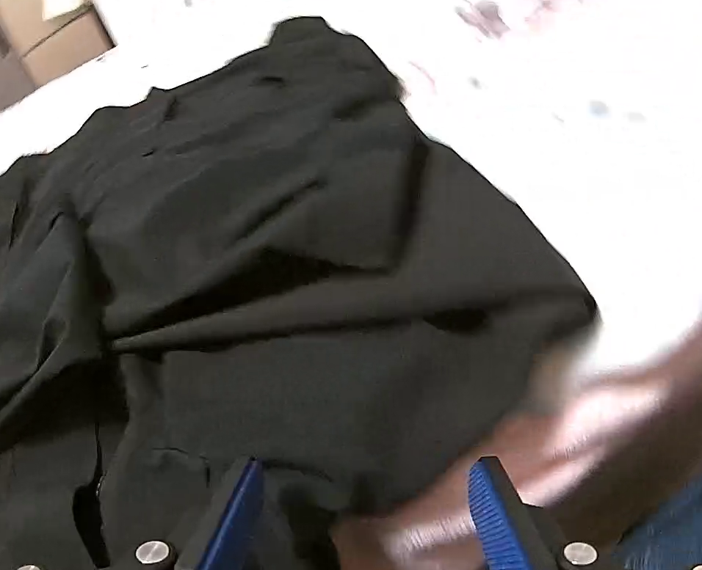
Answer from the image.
The surface at (371,274) lies at roughly 187mm from the camera.
Looking at the surface at (264,273) and the surface at (316,517), what sits nearer the lens is the surface at (316,517).
Between the surface at (187,468) and the surface at (163,348), the one that lies farther from the camera is the surface at (163,348).
Comparing the surface at (561,451) with the surface at (279,197), the nearer to the camera is the surface at (561,451).
